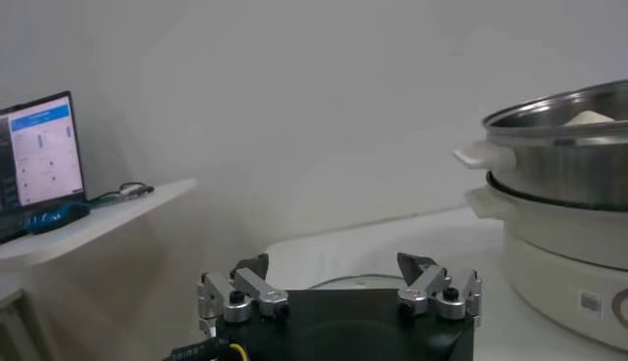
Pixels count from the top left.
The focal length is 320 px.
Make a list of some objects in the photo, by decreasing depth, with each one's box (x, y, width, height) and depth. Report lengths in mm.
blue computer mouse: [25, 201, 65, 32]; 473 mm
white electric steamer pot: [454, 80, 174, 270]; 281 mm

